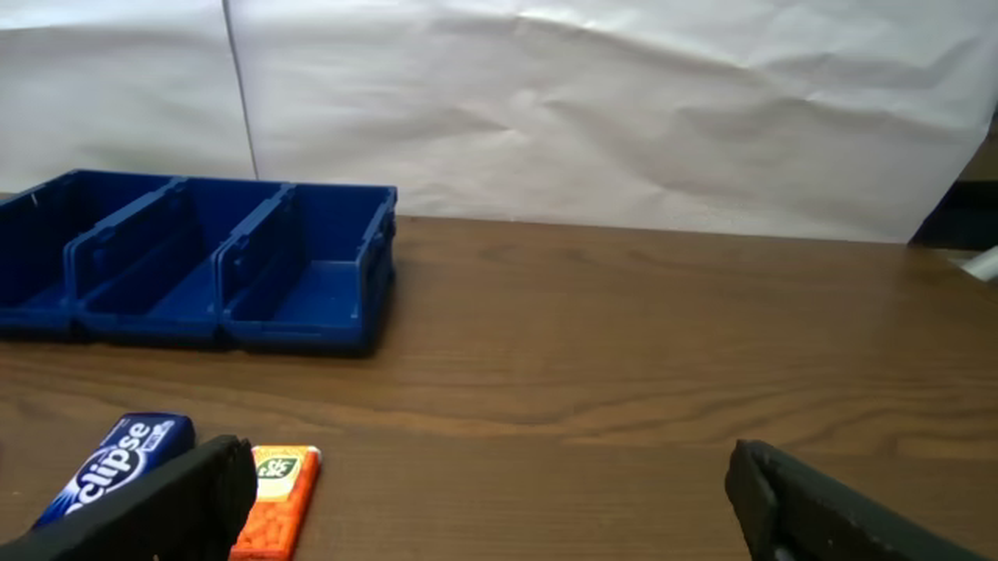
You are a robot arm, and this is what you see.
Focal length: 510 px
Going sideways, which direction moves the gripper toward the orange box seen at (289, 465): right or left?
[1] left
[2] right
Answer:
[1] left
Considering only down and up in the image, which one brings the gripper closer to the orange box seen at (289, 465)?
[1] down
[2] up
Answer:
[1] down
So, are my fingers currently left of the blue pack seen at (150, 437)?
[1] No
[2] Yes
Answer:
[1] No
